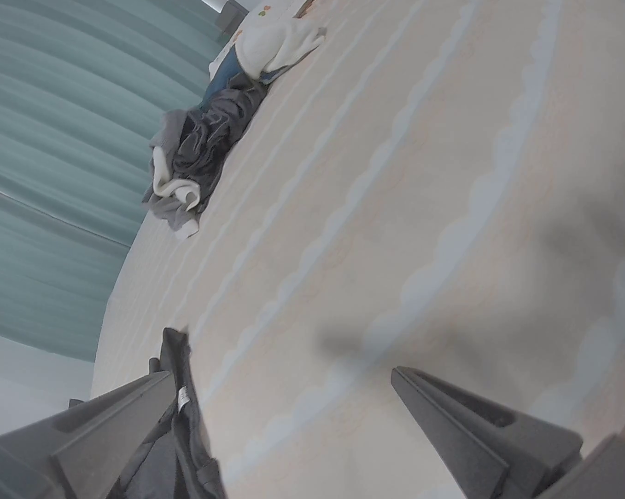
Operator: Could you check if the spot at pixel <143, 317> is closer to the camera than 23 inches? Return a boolean.
Robot: true
Operator: How far back from the lens is the spot at pixel <114, 105> in inches? No need to be exact.
Robot: ~39 inches
Operator: Find the distance between the spot at pixel <405, 162> and the camera. In inches, please. No need to be exact.
Robot: ~6 inches
